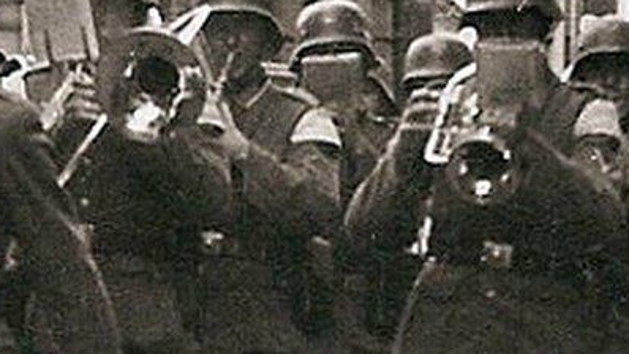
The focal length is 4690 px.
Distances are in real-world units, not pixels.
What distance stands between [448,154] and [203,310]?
1.83 m

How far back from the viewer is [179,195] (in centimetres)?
1440

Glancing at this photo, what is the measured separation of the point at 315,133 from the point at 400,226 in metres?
1.30

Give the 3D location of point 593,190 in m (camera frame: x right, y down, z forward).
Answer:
(0.83, 0.04, 13.90)

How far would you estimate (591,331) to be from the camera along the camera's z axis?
47.1 ft

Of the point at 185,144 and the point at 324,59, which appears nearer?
the point at 185,144

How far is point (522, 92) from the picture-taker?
13744 millimetres

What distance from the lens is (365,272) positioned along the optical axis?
16738 mm

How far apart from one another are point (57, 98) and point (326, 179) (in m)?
1.32

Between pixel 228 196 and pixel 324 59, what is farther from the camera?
pixel 324 59

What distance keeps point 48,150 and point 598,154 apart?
3186 mm

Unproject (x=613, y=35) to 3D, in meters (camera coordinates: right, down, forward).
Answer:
(0.98, -0.46, 15.38)

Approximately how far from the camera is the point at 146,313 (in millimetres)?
14611

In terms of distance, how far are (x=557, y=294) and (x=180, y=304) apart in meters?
1.36

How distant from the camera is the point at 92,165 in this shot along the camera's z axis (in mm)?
14498

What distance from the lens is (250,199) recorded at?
1532cm

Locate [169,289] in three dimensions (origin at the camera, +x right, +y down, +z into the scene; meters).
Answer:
(-0.45, 0.35, 14.73)

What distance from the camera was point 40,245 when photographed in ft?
36.2

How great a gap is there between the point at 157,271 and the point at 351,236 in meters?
0.69

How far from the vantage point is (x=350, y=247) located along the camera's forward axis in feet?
49.4
